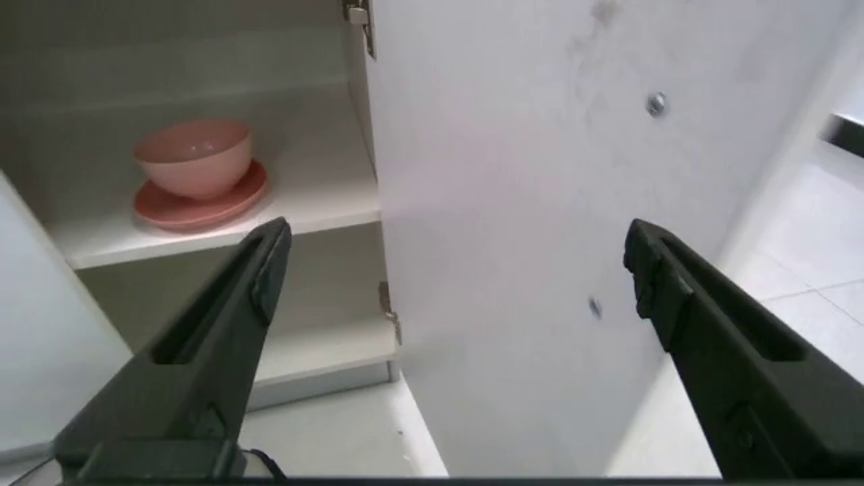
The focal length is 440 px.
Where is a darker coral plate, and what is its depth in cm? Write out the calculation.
Pixel: (201, 205)
Edges: (136, 214), (266, 188)
Size in pixels = sqrt((266 - 136)**2 + (214 - 188)**2) = 133 px
Real size ~ 15.4 cm
Depth = focal length * real size / size in pixels = 440 * 15.4 / 133 = 50.9 cm
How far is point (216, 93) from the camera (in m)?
0.814
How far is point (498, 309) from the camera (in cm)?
29.6
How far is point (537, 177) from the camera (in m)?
0.214
